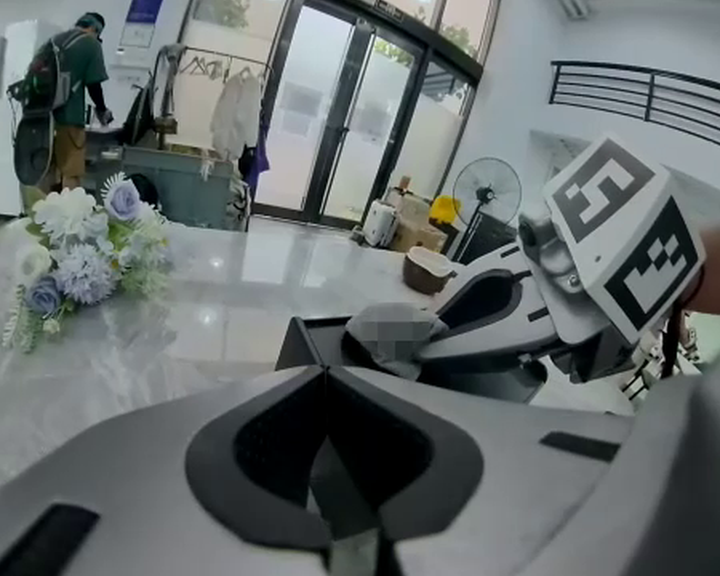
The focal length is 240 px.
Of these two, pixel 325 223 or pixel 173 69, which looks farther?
pixel 325 223

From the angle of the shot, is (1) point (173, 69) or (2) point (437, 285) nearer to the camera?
(2) point (437, 285)

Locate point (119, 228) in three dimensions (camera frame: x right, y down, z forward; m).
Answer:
(-0.259, -0.057, 0.182)

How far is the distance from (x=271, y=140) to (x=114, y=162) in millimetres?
1513

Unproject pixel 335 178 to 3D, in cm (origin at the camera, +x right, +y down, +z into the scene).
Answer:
(-27.3, -128.6, 264.8)

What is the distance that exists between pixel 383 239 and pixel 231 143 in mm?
1805

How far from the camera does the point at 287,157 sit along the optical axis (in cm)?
229.5

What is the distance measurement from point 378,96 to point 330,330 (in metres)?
3.028

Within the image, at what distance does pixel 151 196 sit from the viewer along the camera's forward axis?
126.1 cm

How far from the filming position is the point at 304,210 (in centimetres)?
273.5

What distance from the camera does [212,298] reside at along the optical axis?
0.879 feet

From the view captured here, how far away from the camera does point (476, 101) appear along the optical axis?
2.700 metres

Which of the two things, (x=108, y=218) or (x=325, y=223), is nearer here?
(x=108, y=218)

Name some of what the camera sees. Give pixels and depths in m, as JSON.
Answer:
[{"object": "box", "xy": [308, 344], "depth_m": 0.160}]

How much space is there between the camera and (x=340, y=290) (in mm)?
395

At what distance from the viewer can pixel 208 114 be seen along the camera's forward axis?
1.613 meters

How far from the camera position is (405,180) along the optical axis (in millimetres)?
2751

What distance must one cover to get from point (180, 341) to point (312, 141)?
8.818 feet
